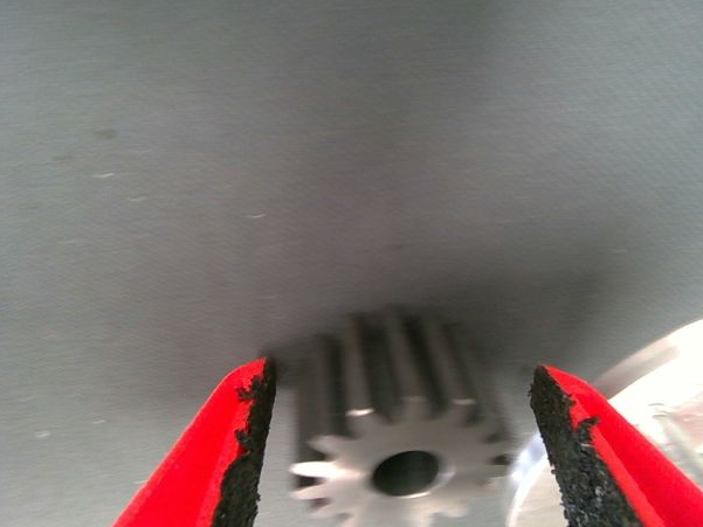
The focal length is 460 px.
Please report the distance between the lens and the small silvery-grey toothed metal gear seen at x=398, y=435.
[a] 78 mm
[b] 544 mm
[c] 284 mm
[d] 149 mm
a
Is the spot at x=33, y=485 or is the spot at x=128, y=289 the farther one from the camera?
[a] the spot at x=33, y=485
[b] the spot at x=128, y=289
a
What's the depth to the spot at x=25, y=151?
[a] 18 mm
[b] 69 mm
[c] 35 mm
b
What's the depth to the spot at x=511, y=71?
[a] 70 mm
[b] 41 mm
a
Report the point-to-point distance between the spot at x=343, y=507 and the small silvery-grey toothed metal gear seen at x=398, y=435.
20 mm
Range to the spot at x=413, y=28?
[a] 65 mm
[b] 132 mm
a
